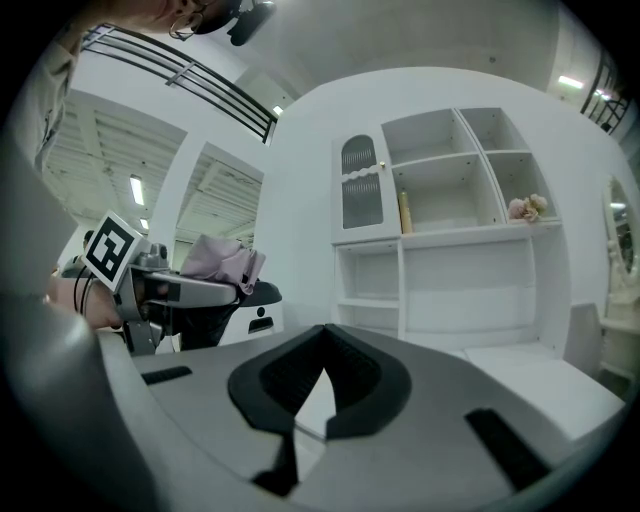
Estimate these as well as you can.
Of the two, the spot at (278, 323) and the spot at (358, 188), which is closest to the camera?
The spot at (358, 188).
Which of the spot at (215, 261) and the spot at (294, 140) is at the front, depth-wise?
The spot at (215, 261).
Checking: how far is the spot at (426, 208) from my camera right now?
About 27.0 inches.
So how far away from us is the spot at (423, 196) in this picture?
About 27.6 inches.
Please give distance of the spot at (278, 323) from the spot at (358, 188).
About 34.0 inches.
In three-dimensional space, how far apart are the spot at (423, 196) and the spot at (294, 140)?
About 66.3 inches.
Is the spot at (266, 235) less than 30 inches from the camera?
No.
For the log: distance between the spot at (426, 208) and the spot at (266, 235)?
About 54.7 inches.
